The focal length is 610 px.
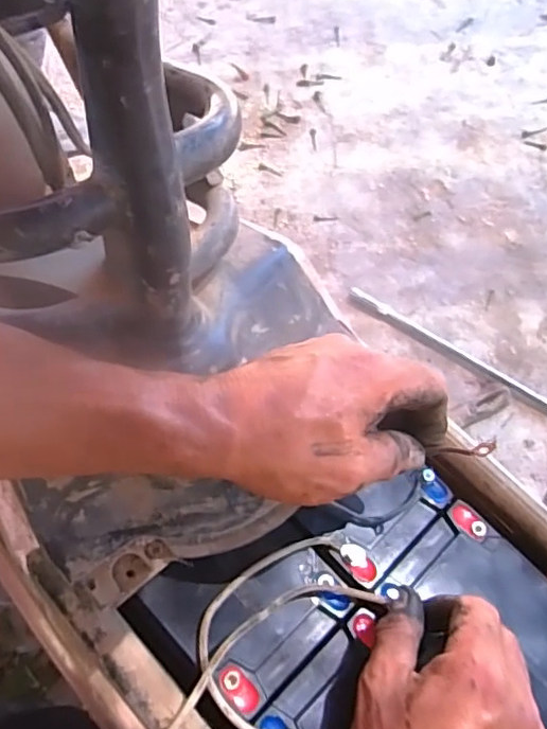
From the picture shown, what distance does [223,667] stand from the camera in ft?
1.09

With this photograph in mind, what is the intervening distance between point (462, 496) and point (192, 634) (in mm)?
195

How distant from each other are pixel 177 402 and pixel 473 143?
25.49 inches

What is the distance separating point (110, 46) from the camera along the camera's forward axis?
0.703ft

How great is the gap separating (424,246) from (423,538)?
423mm

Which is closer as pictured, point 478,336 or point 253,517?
point 253,517

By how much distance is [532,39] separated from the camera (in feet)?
2.71

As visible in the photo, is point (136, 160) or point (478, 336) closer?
point (136, 160)

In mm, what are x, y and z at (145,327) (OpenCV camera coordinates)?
(-68, -19, 324)

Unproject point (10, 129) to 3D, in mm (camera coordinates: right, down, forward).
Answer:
(-159, -141, 373)

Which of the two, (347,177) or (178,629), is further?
(347,177)

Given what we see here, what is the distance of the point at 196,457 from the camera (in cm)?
26.4

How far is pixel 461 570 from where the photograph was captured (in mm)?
379

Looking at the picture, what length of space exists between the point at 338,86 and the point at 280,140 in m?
0.11

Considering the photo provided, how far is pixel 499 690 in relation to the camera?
273mm

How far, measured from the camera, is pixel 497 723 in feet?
0.88

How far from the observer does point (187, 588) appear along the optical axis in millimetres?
349

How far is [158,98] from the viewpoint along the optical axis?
9.31 inches

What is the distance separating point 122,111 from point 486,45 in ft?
2.49

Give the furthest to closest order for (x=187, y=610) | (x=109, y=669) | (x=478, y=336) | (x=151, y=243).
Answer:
(x=478, y=336)
(x=187, y=610)
(x=109, y=669)
(x=151, y=243)

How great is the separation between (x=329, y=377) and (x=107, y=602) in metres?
0.17

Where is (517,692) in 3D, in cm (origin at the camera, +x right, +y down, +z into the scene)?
(11.6, 15.6, 28.0)

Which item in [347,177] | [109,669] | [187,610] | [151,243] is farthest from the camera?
[347,177]
